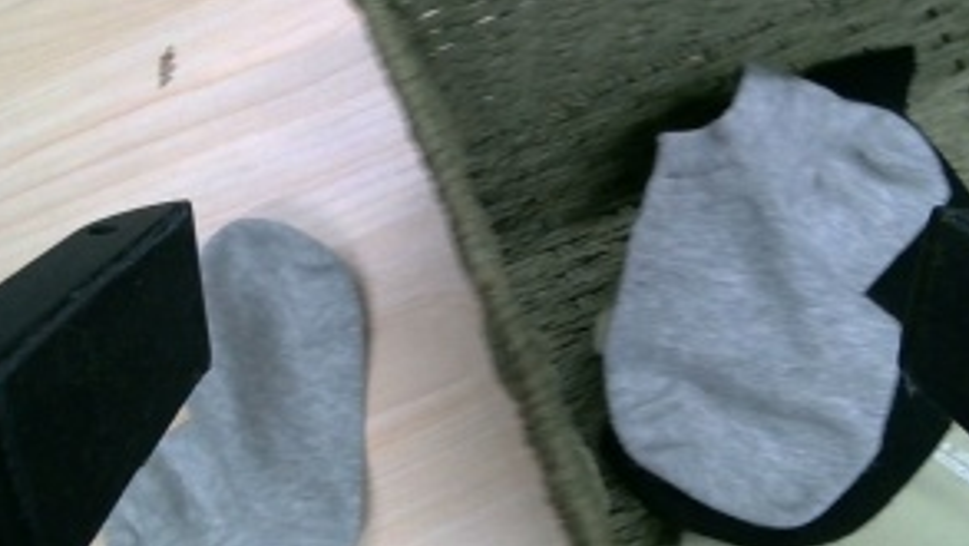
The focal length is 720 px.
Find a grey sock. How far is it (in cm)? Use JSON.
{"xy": [752, 342], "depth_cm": 19.3}
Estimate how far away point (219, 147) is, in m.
0.266
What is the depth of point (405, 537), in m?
0.240
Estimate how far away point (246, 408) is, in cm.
24.3
